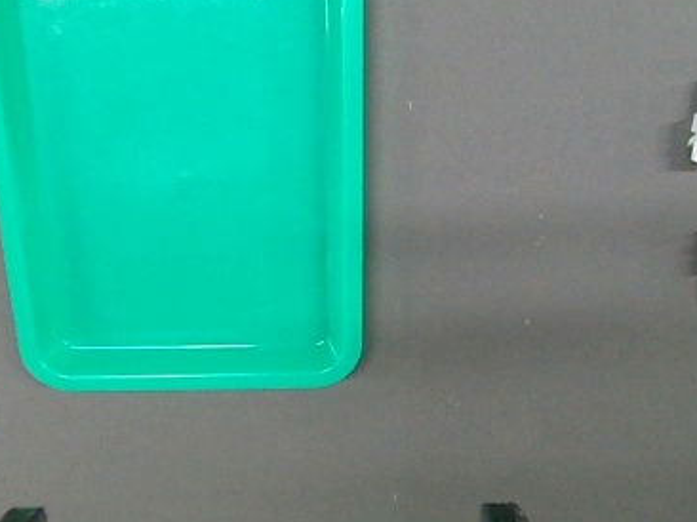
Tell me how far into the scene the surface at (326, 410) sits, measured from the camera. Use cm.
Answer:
61.4 cm.
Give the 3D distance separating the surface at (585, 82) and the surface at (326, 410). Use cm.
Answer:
32.5 cm.
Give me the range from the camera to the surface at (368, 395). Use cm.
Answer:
61.1 cm.
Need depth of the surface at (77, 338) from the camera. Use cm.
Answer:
58.2 cm.
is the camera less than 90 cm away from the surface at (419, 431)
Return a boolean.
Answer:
True
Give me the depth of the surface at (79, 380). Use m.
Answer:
0.566 m.
